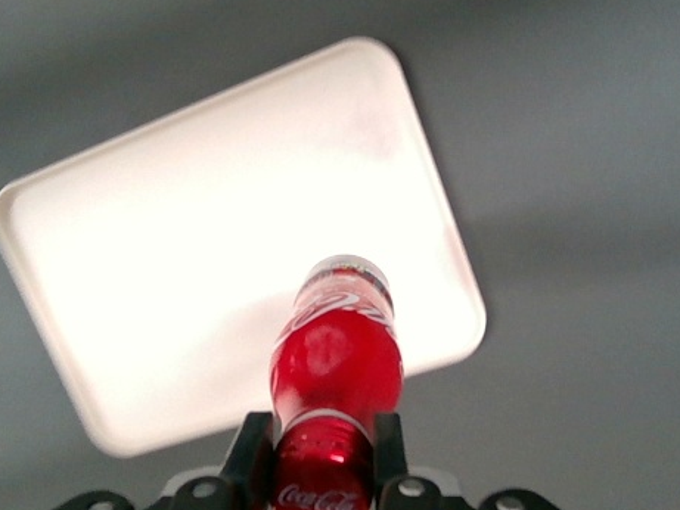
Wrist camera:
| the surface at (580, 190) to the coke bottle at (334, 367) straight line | 0.324 m. |
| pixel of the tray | (137, 249) |
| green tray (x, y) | No green tray visible. |
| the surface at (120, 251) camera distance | 0.486 m. |
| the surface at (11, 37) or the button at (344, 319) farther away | Not in frame. |
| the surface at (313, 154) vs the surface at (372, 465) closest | The surface at (372, 465). |
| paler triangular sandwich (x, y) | No paler triangular sandwich visible. |
